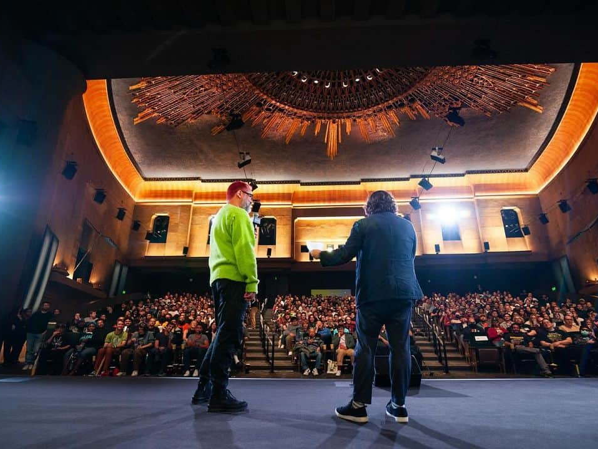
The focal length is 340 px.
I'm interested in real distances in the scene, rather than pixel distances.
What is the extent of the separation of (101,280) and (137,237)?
3279 mm

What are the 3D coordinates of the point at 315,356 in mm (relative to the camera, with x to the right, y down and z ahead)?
(384, 3021, 7703)

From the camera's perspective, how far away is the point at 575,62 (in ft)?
19.9

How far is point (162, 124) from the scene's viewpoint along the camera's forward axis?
1254cm

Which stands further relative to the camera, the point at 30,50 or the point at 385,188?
the point at 385,188

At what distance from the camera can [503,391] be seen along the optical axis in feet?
10.6

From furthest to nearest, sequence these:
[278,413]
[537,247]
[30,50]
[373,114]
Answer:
[537,247], [373,114], [30,50], [278,413]

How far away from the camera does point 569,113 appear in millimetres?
11615

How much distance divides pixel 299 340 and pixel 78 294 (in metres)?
8.48

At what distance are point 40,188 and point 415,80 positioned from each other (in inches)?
338

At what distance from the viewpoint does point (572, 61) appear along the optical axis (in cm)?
606

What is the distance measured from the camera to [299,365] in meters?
7.76

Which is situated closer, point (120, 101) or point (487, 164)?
point (120, 101)

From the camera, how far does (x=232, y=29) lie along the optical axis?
529cm

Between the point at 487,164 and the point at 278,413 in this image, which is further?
the point at 487,164

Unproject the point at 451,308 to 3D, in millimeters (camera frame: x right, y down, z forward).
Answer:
(5638, 3096, 12274)

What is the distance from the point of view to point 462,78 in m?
8.73

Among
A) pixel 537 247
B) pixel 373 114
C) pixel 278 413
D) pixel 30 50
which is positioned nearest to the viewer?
pixel 278 413

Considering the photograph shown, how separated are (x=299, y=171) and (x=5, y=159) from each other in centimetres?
1182

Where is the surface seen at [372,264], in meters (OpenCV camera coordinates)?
(0.51, 0.27, 2.29)

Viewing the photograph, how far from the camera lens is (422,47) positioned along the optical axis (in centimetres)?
559

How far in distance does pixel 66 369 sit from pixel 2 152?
13.7 ft

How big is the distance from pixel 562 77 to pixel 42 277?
47.6 feet
